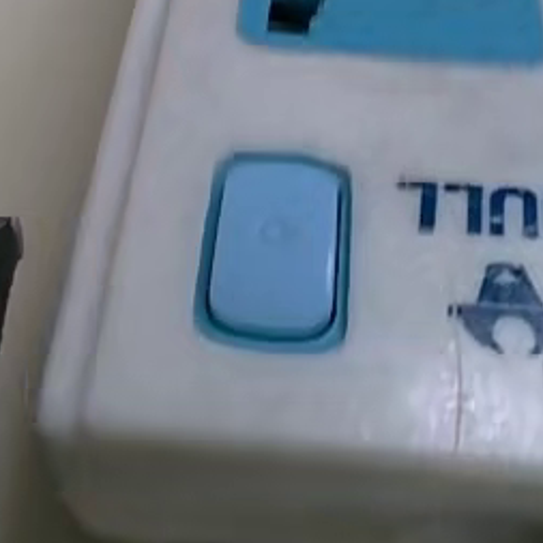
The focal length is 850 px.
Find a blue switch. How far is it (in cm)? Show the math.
Pixel: (273, 273)
Edge pixels: (206, 246), (343, 257)
Size in the image = √((343 - 206)² + (257 - 246)²) = 137 px
Real size ≈ 1.2 cm
Distance from the camera = focal length × real size / size in the image = 850 × 1.2 / 137 = 7.4 cm
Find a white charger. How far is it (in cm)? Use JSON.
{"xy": [385, 320], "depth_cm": 7.2}
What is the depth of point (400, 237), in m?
0.076
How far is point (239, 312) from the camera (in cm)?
7.3
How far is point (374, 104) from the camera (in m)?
0.085
